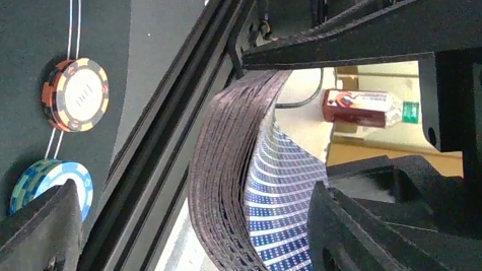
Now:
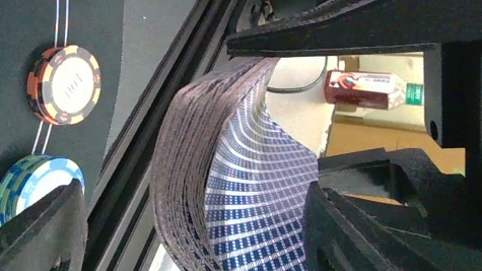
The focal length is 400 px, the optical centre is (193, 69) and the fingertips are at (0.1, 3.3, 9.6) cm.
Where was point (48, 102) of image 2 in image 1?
[61, 109]
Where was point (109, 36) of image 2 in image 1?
[116, 50]
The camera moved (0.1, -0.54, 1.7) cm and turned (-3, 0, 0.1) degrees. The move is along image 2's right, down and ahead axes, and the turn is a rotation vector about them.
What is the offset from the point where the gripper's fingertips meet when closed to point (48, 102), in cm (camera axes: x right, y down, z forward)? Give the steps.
Match in image 1: (61, 109)
Lens distortion: small
With the camera's turn undone = (61, 109) rotated by (3, 0, -0.1) degrees = (62, 88)
Disparity in x = 62 − 48 = 14 px
Pixels from centre = 62 − 193 = -131 px
Depth = (focal length × move right − pixels from centre × move ahead) / disparity = (400 × 0.1 − (-131) × 1.7) / 14 = (40 − (-222.7)) / 14 = 262.7 / 14 = 18.8 cm
Right of the camera = (x − centre x) × depth / focal length = (48 − 193) × 18.8 / 400 = -6.8 cm
Down from the camera = (y − centre y) × depth / focal length = (102 − 69) × 18.8 / 400 = 1.6 cm
Offset = (right, down, depth) − fingertips = (-6.8, 1.6, 18.8) − (0.1, 3.3, 9.6) = (-6.9, -1.7, 9.2) cm
Between the fingers? no
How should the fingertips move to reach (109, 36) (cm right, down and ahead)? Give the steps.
Match in image 1: (116, 50)
Lens distortion: small
With the camera's turn undone = (116, 50) rotated by (3, 0, -0.1) degrees = (116, 29)
Disparity in x = 116 − 109 = 7 px, too small to triangulate
Estimated depth ≈ 23.6 cm
Right of the camera = (x − centre x) × depth / focal length = (109 − 193) × 23.6 / 400 = -5.0 cm
Down from the camera = (y − centre y) × depth / focal length = (36 − 69) × 23.6 / 400 = -1.9 cm
Offset = (right, down, depth) − fingertips = (-5.0, -1.9, 23.6) − (0.1, 3.3, 9.6) = (-5.1, -5.2, 14.0) cm
Between the fingers? no
